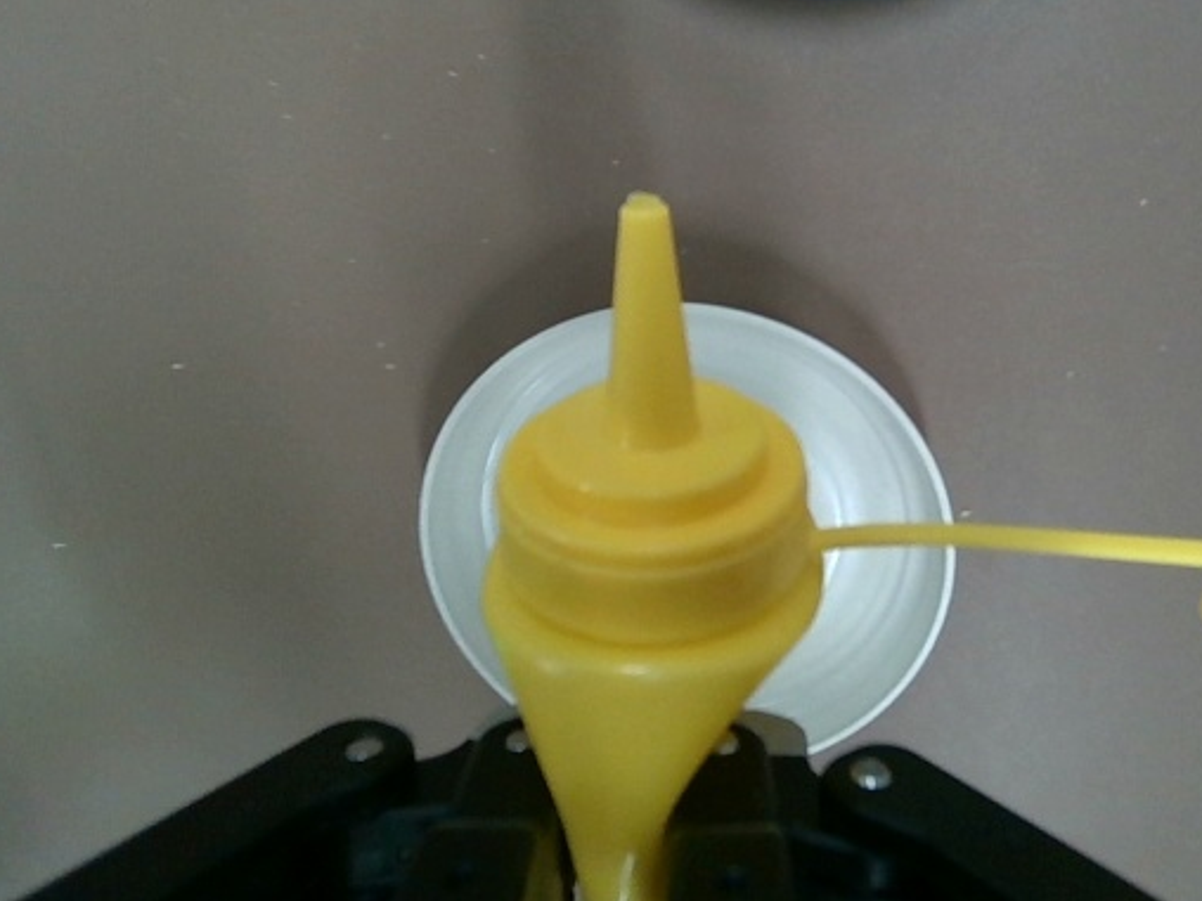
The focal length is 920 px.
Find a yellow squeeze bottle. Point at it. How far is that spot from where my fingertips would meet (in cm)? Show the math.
Where the fingertips would meet: pixel (671, 675), depth ≈ 16.4 cm
Yellow squeeze bottle: pixel (656, 564), depth ≈ 9.6 cm
Ahead = object depth − fingertip depth = 9.6 − 16.4 = -6.8 cm
Right of the fingertips ≈ 0.3 cm
Down from the fingertips ≈ -3.6 cm
Distance = √(ahead² + right² + down²) = √((-6.8)² + 0.3² + (-3.6)²) = 7.7 cm
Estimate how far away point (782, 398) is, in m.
0.333
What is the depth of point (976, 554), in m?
0.357
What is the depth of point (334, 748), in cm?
11.1
